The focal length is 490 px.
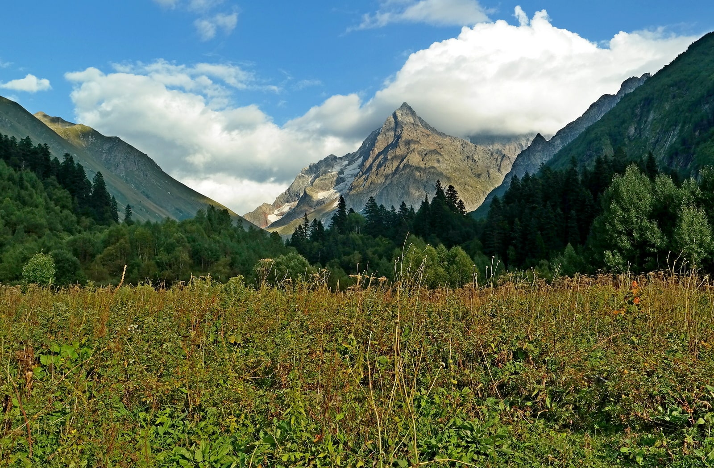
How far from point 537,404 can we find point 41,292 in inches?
484

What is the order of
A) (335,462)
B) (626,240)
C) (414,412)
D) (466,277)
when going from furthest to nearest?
1. (466,277)
2. (626,240)
3. (414,412)
4. (335,462)

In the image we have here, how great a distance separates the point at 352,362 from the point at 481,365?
1838 mm

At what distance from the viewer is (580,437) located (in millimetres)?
5508

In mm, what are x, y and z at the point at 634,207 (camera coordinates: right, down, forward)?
(22215, -2127, 39000)

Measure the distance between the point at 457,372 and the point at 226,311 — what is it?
417cm

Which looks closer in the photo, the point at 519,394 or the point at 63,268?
the point at 519,394

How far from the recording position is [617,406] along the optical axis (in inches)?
225

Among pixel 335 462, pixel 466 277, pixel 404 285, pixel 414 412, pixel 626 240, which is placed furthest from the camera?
pixel 466 277

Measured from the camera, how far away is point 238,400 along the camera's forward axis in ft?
18.4

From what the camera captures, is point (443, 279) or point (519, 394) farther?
point (443, 279)

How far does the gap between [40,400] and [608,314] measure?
28.9 feet

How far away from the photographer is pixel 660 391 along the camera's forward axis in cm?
559

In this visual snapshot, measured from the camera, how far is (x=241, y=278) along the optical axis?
10906mm

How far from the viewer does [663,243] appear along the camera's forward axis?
3594 centimetres

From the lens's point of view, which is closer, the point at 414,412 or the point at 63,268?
the point at 414,412

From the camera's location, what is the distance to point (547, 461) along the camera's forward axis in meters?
4.96

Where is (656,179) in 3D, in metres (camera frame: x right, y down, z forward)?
(25.14, -4.59, 40.91)

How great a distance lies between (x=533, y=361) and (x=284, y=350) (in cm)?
353

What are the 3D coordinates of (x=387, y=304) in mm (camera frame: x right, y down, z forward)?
(563, 1294, 8961)

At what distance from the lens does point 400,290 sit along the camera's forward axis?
751 cm

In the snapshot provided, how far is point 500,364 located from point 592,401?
1.32m

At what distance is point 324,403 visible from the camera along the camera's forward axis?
205 inches
